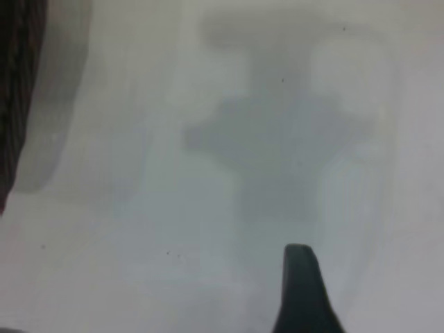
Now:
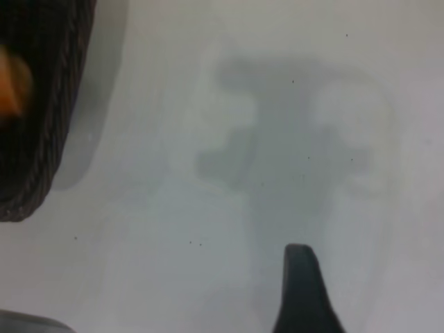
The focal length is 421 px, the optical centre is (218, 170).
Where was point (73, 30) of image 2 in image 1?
[23, 24]
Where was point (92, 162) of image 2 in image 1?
[58, 164]
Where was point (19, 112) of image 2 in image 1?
out of view
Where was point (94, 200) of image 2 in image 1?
[62, 206]
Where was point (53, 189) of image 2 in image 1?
[14, 193]
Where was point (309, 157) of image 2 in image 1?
[298, 159]
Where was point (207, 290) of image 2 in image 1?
[187, 299]
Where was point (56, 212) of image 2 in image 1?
[19, 219]
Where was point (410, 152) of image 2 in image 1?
[407, 154]
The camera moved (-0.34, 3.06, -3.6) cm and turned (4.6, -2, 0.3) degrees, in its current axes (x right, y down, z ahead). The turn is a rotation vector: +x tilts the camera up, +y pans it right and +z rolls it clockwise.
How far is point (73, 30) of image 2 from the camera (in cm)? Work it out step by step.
Match in image 1: (23, 24)
Lens distortion: small
With the camera's turn undone = (23, 24) rotated by (-4.6, 2, -0.3) degrees = (44, 64)
Shift in y = 64 - 30 = 34 px
Pixels from centre = 64 - 170 = -106 px
Depth = (focal length * move down - pixels from centre * move ahead) / shift = (421 * 3.06 - (-106) * (-3.6)) / 34 = (1288.26 - 381.6) / 34 = 906.66 / 34 = 26.7 cm
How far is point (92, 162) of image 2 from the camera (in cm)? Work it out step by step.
Match in image 1: (58, 164)
Lens distortion: small
With the camera's turn undone = (58, 164) rotated by (-4.6, 2, -0.3) degrees = (74, 198)
Shift in y = 198 - 162 = 36 px
Pixels from centre = 198 - 170 = 28 px
Depth = (focal length * move down - pixels from centre * move ahead) / shift = (421 * 3.06 - 28 * (-3.6)) / 36 = (1288.26 - (-100.8)) / 36 = 1389.06 / 36 = 38.6 cm
